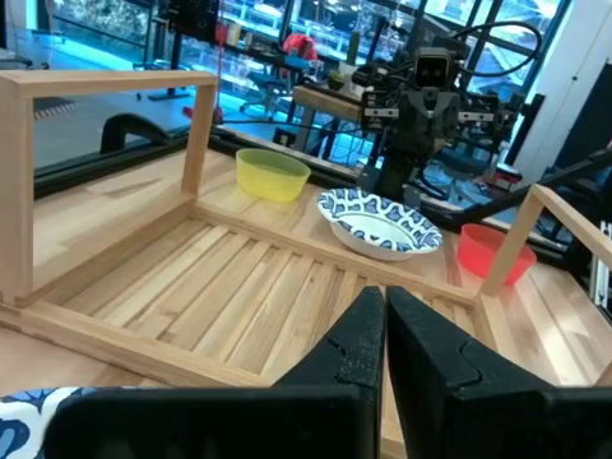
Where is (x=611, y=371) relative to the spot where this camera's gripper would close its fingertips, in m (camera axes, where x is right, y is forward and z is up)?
(0.163, 0.122, -0.066)

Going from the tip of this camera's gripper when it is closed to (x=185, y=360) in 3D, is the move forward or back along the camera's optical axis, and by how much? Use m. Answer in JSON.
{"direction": "forward", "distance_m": 0.185}

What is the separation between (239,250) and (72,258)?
17.5 centimetres

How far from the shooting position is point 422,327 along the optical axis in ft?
0.254

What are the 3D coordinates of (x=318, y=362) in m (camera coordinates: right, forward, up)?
(0.002, 0.065, -0.021)

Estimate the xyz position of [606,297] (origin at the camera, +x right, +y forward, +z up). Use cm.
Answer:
(49.8, 63.4, -11.3)

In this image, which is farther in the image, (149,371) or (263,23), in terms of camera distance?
(263,23)

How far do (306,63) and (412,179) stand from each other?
4.141 metres

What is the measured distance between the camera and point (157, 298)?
36.9 centimetres

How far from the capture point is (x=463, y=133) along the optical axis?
565 mm

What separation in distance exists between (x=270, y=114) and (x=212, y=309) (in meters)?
4.713

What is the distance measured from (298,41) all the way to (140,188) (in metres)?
4.404

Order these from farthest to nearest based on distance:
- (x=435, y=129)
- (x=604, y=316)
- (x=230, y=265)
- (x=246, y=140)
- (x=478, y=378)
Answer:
(x=246, y=140), (x=604, y=316), (x=435, y=129), (x=230, y=265), (x=478, y=378)

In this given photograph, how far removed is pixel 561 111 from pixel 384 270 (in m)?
5.516

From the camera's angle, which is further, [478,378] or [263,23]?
[263,23]

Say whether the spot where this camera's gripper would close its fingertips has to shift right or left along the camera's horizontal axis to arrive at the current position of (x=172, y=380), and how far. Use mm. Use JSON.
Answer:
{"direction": "left", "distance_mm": 112}

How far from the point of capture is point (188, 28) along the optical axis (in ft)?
14.524

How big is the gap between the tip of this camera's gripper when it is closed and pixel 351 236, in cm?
42.1

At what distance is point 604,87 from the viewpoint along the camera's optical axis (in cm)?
446.2

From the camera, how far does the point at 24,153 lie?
0.824 ft

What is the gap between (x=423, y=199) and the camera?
789mm

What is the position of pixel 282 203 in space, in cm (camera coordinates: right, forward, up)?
(-3.5, 65.3, 4.1)

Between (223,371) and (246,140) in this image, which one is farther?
(246,140)

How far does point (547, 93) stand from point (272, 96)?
3.380m

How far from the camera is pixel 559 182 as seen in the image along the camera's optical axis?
67.6 cm

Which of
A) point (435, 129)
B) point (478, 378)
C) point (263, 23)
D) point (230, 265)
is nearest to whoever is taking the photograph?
point (478, 378)

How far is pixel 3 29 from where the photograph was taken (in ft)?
13.109
